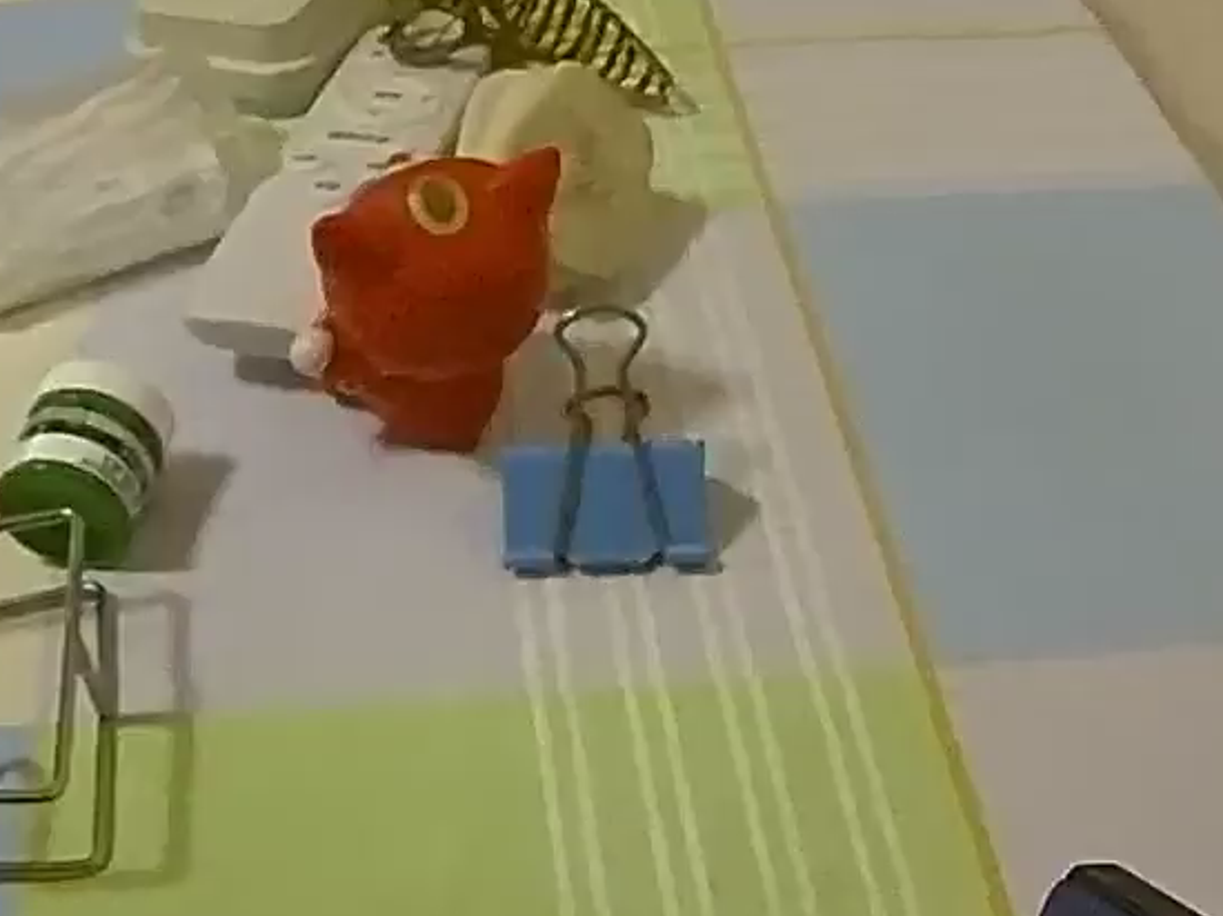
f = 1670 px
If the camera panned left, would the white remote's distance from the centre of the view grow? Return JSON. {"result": "no"}
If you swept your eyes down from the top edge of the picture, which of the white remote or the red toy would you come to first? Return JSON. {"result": "the white remote"}
